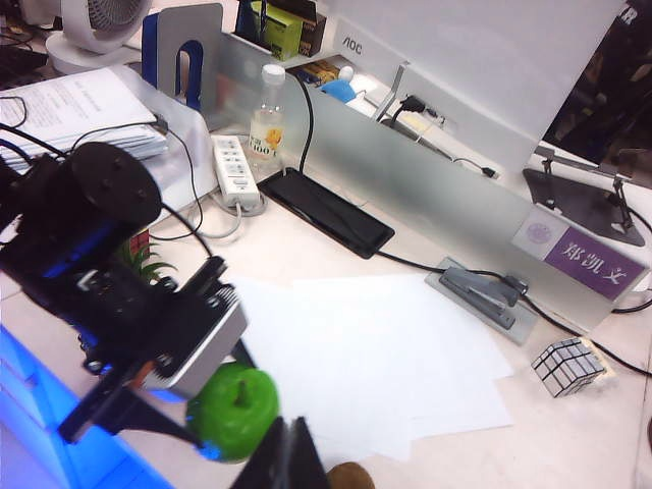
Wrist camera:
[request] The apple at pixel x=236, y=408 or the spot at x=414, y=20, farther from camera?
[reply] The spot at x=414, y=20 lies farther out.
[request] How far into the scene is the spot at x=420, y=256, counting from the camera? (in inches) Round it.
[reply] Around 33 in.
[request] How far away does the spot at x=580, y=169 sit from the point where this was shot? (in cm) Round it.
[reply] About 107 cm.
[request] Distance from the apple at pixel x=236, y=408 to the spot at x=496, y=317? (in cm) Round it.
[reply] ~52 cm
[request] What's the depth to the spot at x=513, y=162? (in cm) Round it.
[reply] Depth: 86 cm.
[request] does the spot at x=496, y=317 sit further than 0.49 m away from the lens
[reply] yes
